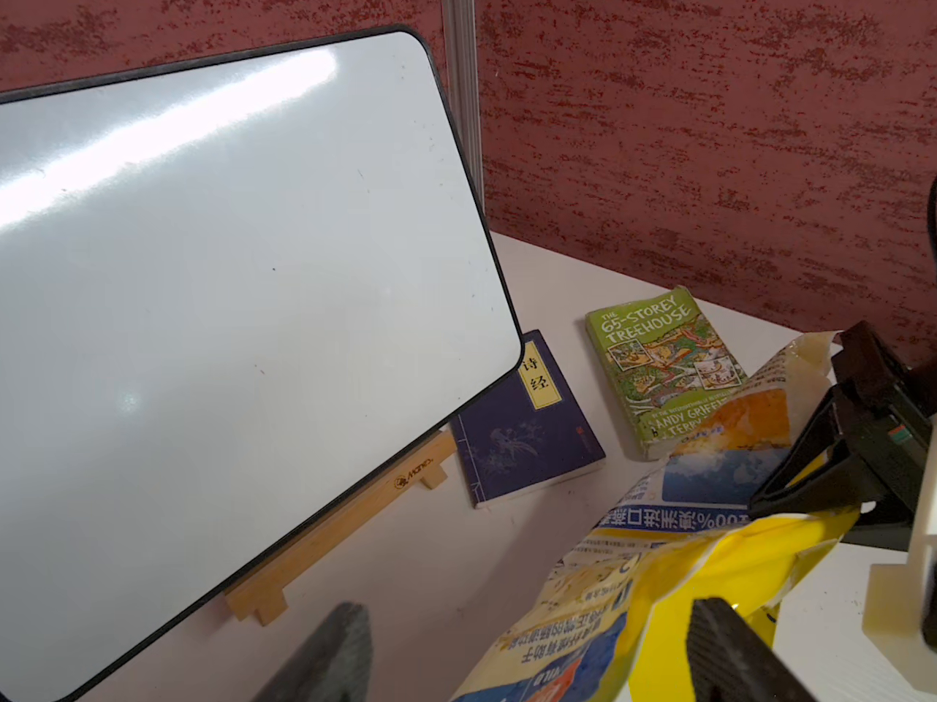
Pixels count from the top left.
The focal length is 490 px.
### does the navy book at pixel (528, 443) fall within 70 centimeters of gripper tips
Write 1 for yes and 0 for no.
1

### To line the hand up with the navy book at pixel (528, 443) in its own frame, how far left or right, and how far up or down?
0.2 centimeters left; 21.3 centimeters down

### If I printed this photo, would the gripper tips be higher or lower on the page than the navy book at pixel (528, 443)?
lower

